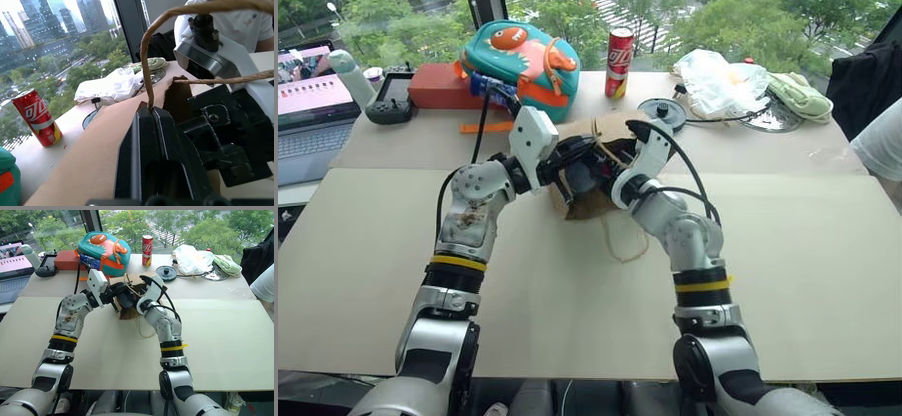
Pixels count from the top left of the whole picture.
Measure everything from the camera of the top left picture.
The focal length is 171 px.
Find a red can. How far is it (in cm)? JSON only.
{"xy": [36, 117], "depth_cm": 41.4}
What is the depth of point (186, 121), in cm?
12.1
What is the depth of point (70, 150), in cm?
17.9
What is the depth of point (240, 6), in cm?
8.7
